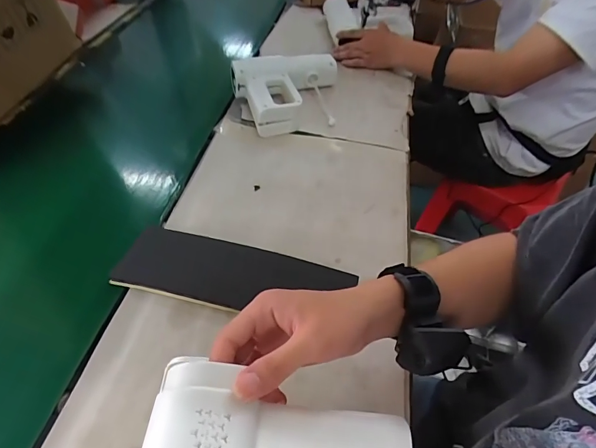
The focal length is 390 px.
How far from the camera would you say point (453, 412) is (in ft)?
1.54

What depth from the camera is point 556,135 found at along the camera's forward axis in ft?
2.77

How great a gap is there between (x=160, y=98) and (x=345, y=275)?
1.15 m

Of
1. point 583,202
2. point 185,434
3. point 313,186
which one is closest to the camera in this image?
point 185,434

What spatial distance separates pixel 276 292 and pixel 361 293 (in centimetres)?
7.0

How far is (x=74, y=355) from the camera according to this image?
1023 mm

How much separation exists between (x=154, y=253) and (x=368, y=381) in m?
0.30

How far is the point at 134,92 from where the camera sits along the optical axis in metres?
1.38

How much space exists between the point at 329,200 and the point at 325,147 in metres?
0.14

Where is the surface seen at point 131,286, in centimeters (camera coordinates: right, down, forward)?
(-20.3, 7.6, 47.3)

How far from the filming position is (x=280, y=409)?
0.27m

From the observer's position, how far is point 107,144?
1.66 meters

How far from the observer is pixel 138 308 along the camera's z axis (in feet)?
1.50

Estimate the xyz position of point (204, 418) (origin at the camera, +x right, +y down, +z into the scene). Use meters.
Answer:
(-0.056, 0.115, 0.230)

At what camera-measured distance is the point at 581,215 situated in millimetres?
329

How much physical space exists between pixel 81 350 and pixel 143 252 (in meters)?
0.73

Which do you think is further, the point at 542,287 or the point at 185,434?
the point at 542,287

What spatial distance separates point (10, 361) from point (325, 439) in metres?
0.99

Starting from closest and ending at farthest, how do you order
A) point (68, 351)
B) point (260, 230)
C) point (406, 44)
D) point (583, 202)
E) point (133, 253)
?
point (583, 202) → point (133, 253) → point (260, 230) → point (406, 44) → point (68, 351)

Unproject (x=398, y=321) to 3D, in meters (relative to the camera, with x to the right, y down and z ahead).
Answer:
(0.085, 0.082, 0.328)

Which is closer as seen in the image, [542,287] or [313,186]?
[542,287]

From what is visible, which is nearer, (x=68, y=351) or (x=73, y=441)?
(x=73, y=441)

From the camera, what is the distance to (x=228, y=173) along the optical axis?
1.998ft
